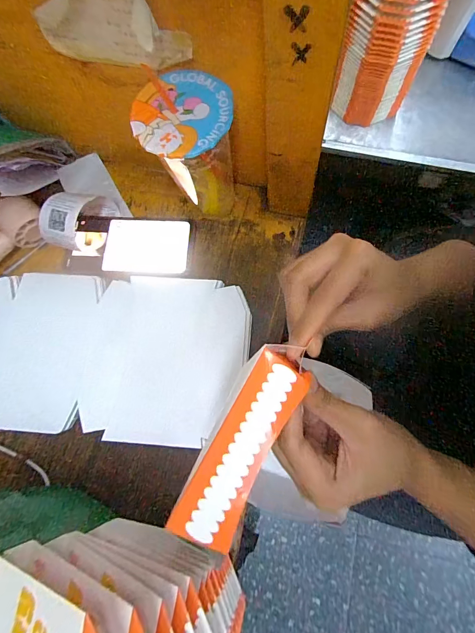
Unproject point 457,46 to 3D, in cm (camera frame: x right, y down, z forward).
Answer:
(33.1, -40.6, 43.9)

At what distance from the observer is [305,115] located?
0.257 metres

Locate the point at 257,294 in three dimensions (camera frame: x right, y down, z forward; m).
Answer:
(0.025, -0.031, 0.421)

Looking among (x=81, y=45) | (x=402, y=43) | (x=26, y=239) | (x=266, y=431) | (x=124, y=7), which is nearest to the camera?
(x=266, y=431)

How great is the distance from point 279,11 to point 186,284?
0.295 metres

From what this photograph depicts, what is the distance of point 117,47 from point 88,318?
29.3 cm

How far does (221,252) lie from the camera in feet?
1.428

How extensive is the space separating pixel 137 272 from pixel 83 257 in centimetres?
7.6

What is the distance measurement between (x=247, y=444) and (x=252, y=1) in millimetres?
291

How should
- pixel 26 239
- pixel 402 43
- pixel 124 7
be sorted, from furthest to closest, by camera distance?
pixel 26 239
pixel 402 43
pixel 124 7

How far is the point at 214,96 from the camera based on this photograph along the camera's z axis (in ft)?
0.903

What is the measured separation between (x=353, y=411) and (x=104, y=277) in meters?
0.333

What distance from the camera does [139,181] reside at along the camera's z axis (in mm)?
461

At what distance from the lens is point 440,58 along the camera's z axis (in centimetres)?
46.0

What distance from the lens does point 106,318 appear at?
427 millimetres

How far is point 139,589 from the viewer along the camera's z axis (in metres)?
0.274

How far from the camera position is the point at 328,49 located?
0.640 ft

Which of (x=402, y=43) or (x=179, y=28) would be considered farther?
(x=402, y=43)

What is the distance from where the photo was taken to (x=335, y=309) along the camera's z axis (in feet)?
0.750

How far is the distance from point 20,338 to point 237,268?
0.894 feet

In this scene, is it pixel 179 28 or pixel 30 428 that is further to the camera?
pixel 30 428

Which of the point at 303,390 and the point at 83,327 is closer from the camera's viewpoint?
the point at 303,390

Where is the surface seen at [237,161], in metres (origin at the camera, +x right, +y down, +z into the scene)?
(-0.001, -0.213, 0.437)
